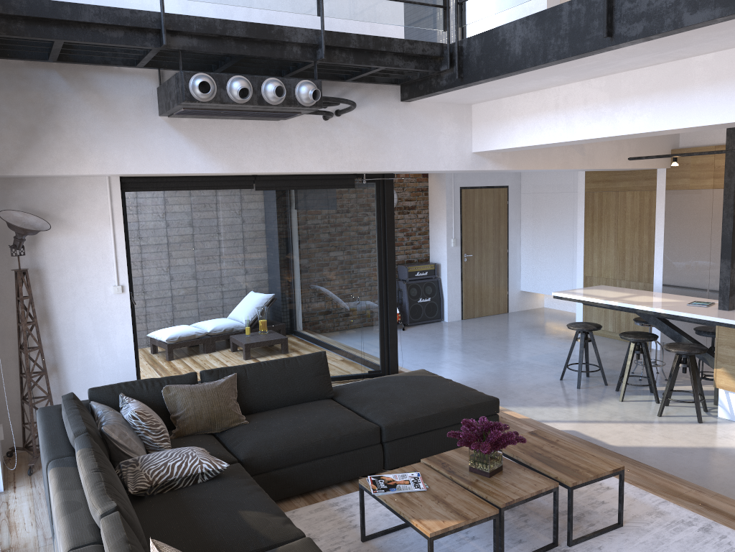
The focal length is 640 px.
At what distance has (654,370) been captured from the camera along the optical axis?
23.4 feet

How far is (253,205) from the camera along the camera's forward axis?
6071mm

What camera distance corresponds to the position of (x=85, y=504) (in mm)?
2707

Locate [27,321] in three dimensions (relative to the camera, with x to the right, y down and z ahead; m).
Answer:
(-2.54, 0.27, 4.75)

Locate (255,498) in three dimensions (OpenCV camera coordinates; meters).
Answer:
(-0.55, 1.06, 3.16)

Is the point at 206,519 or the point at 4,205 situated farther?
the point at 4,205

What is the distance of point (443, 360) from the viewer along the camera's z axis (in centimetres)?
786

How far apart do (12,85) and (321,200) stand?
2.81 m

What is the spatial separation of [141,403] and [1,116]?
2.13 metres

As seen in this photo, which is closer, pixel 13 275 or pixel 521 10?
pixel 13 275

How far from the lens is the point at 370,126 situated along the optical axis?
5.56 metres

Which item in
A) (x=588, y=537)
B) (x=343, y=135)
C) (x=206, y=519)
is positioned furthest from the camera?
(x=343, y=135)

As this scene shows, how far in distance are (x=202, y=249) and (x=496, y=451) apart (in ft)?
12.1

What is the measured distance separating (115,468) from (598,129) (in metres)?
4.05

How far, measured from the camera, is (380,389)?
4.85 meters

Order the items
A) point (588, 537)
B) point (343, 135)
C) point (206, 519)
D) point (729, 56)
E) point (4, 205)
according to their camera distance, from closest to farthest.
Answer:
point (206, 519) → point (588, 537) → point (729, 56) → point (4, 205) → point (343, 135)

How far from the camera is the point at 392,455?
167 inches

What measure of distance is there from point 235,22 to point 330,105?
101 cm

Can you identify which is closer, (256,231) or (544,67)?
(544,67)

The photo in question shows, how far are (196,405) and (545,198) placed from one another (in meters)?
7.57

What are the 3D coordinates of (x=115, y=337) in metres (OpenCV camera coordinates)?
(-2.01, 0.41, 5.08)

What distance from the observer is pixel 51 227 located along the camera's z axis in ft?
15.6

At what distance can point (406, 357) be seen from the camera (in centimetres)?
805
